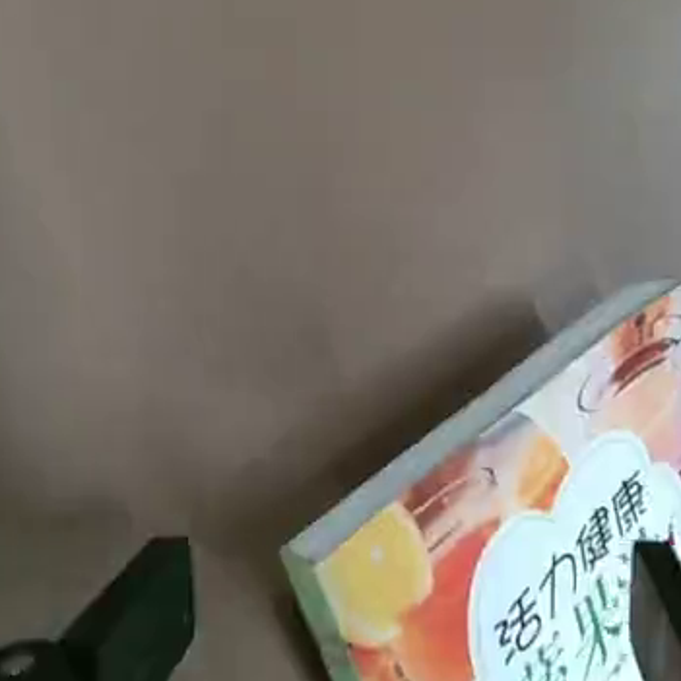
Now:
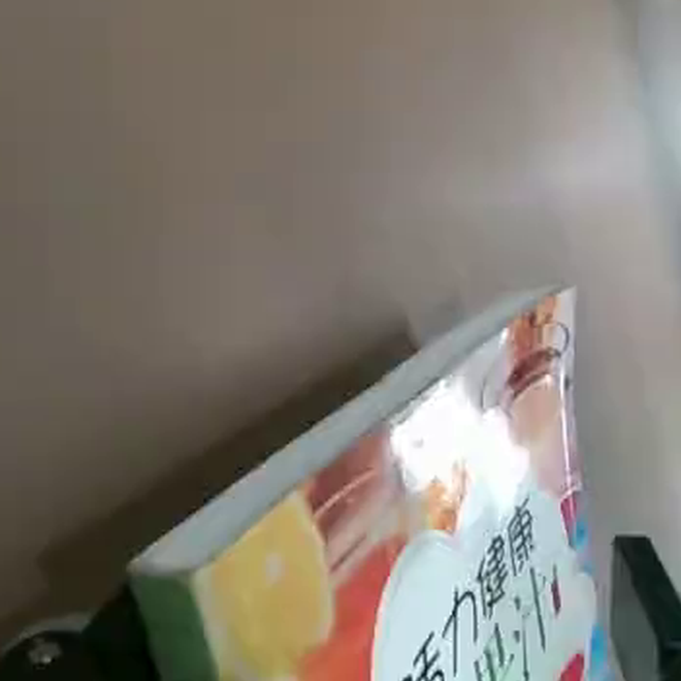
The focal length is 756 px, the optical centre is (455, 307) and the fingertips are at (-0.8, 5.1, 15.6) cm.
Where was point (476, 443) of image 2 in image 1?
[575, 436]
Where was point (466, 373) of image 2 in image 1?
[561, 383]
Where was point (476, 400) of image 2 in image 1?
[573, 402]
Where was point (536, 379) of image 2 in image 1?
[648, 368]
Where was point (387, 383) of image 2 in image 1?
[484, 399]
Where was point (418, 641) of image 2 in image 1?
[513, 594]
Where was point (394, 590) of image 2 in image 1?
[488, 559]
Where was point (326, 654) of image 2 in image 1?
[426, 608]
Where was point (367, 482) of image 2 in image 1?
[460, 485]
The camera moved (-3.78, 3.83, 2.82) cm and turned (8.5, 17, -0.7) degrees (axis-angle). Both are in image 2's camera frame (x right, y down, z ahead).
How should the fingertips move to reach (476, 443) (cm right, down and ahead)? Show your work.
Match in image 1: (575, 436)
Lens distortion: small
With the camera's turn undone = (575, 436) rotated by (-8.5, -17, 0.7) degrees = (346, 556)
Shift in x = 346 - 476 = -130 px
Pixels from centre = 346 - 455 = -109 px
Depth = (focal length · move right - pixels from centre · move ahead) / shift = (756 · (-3.78) - (-109) · 2.82) / (-130) = (-2857.68 - (-307.38)) / (-130) = -2550.3 / (-130) = 19.6 cm
Right of the camera = (x - centre x) · depth / focal length = (476 - 455) · 19.6 / 756 = 0.5 cm
Down from the camera = (y - centre y) · depth / focal length = (443 - 307) · 19.6 / 756 = 3.5 cm
Offset = (right, down, depth) - fingertips = (0.5, 3.5, 19.6) - (-0.8, 5.1, 15.6) = (1.3, -1.6, 4.0) cm
Between the fingers? no
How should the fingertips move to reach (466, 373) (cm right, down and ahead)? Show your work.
Match in image 1: (561, 383)
Lens distortion: small
With the camera's turn undone = (561, 383) rotated by (-8.5, -17, 0.7) degrees = (333, 500)
Shift in x = 333 - 466 = -133 px
Pixels from centre = 333 - 455 = -122 px
Depth = (focal length · move right - pixels from centre · move ahead) / shift = (756 · (-3.78) - (-122) · 2.82) / (-133) = (-2857.68 - (-344.04)) / (-133) = -2513.64 / (-133) = 18.9 cm
Right of the camera = (x - centre x) · depth / focal length = (466 - 455) · 18.9 / 756 = 0.3 cm
Down from the camera = (y - centre y) · depth / focal length = (373 - 307) · 18.9 / 756 = 1.6 cm
Offset = (right, down, depth) - fingertips = (0.3, 1.6, 18.9) - (-0.8, 5.1, 15.6) = (1.1, -3.5, 3.3) cm
Between the fingers? no
